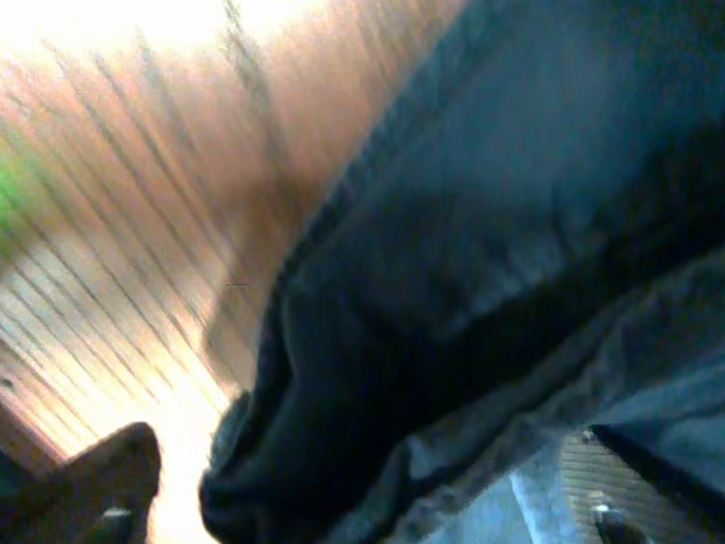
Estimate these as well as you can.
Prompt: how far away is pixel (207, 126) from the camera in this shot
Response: 6.8 cm

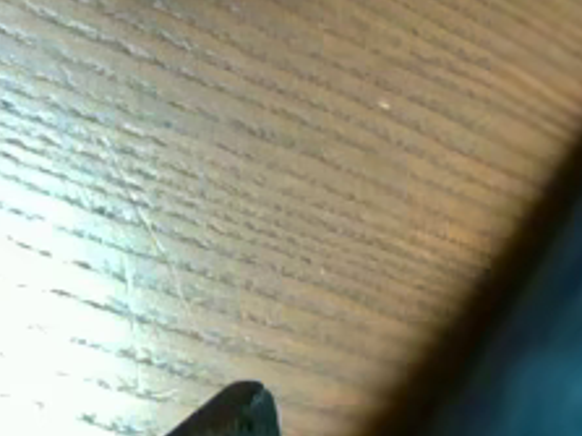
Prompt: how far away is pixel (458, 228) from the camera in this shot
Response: 18.1 cm

